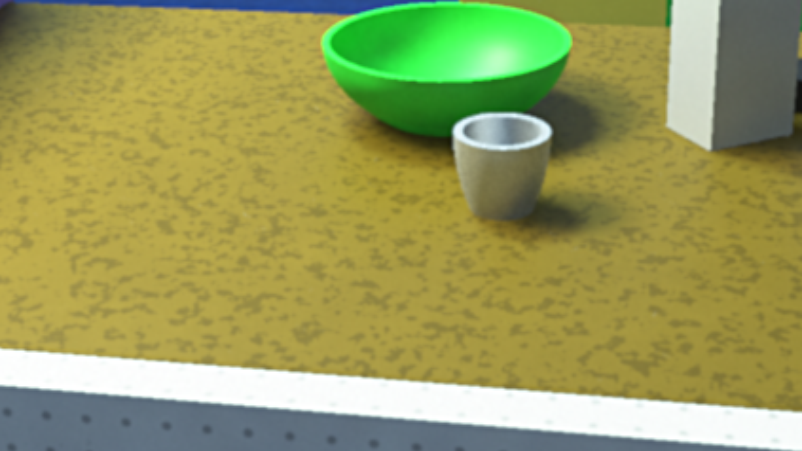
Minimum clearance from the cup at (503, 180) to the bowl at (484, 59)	47 millimetres
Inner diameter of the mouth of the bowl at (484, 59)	154 millimetres
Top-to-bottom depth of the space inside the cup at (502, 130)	42 millimetres
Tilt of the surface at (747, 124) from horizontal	90°
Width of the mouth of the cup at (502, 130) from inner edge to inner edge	45 millimetres
